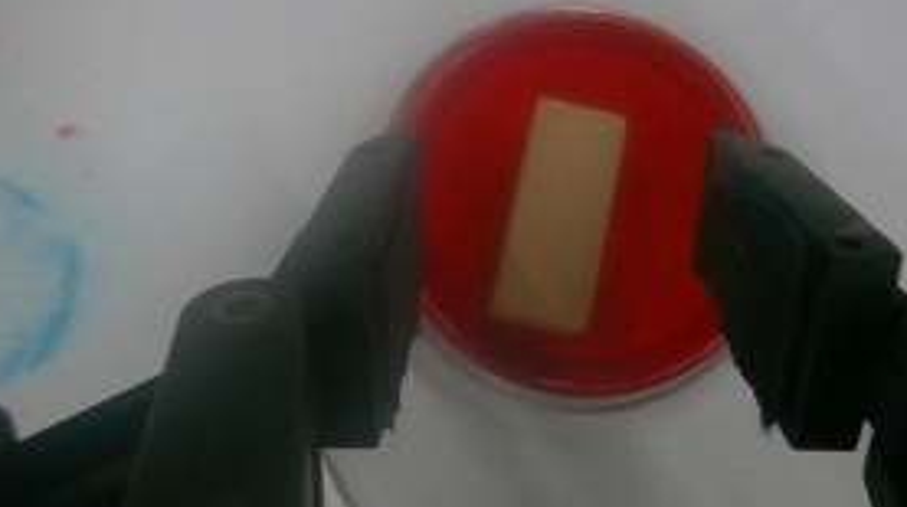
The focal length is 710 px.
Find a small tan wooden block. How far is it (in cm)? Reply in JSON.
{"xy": [561, 204], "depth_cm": 11.3}
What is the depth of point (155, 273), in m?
0.142
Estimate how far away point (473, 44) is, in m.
0.144
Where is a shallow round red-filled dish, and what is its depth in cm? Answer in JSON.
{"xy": [600, 60], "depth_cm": 14.7}
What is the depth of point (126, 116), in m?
0.149
